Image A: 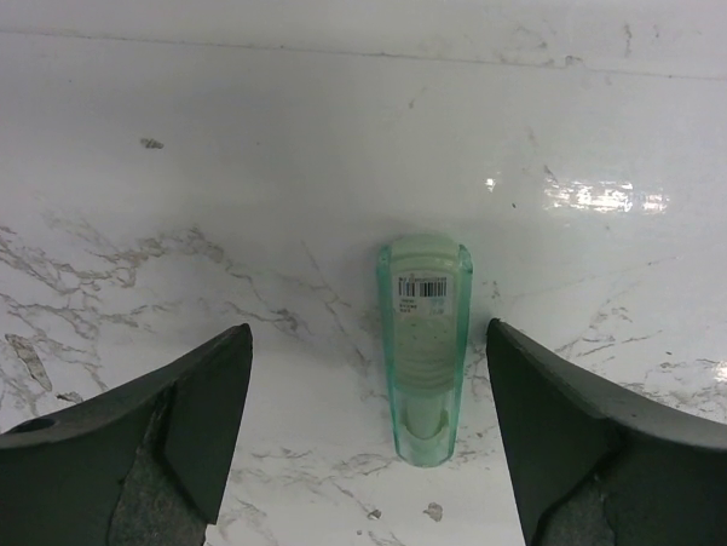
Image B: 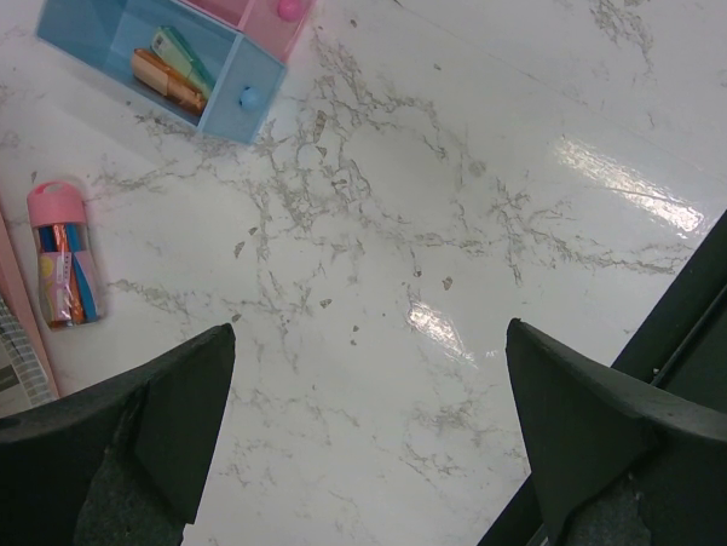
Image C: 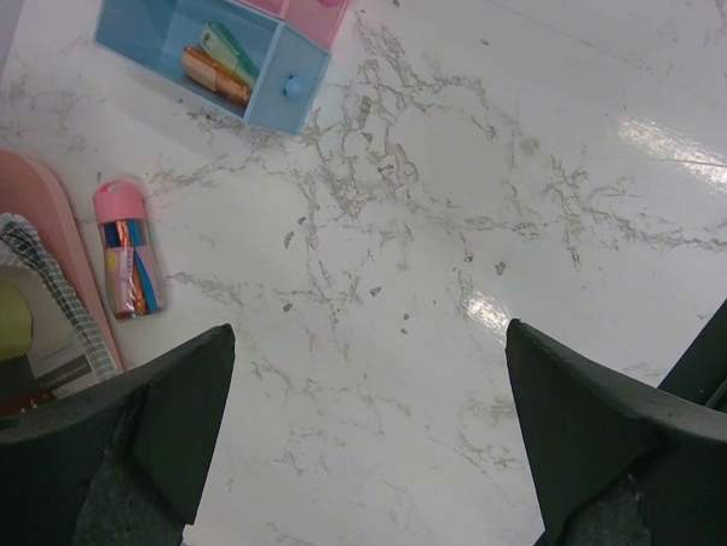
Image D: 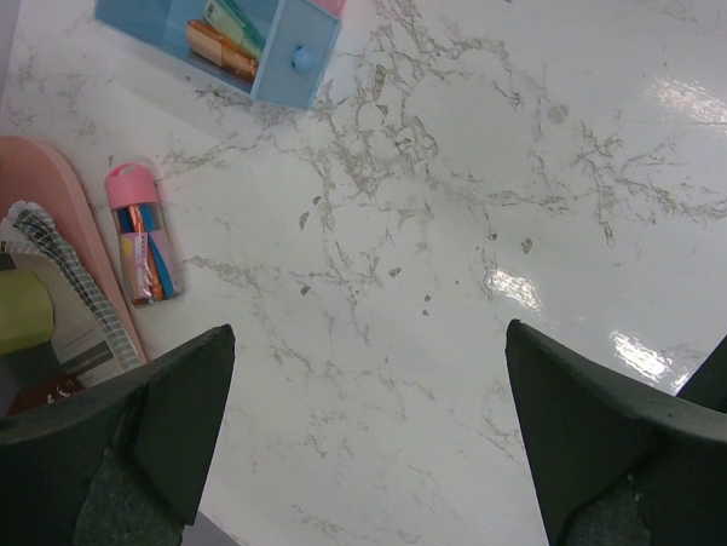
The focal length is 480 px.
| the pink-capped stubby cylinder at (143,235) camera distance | 435 mm |
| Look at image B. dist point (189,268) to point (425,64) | 269 mm |
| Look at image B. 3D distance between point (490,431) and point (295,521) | 197 mm |
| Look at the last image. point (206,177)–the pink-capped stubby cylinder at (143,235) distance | 78 mm |
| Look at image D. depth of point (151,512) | 95 mm |
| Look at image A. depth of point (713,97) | 113 mm |
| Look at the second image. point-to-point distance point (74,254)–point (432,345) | 326 mm |
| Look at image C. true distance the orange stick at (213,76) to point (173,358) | 359 mm |
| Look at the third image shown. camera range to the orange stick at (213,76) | 406 mm |
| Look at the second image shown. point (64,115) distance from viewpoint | 452 mm |
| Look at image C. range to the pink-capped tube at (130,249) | 444 mm |
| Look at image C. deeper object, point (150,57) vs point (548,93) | Point (150,57) |
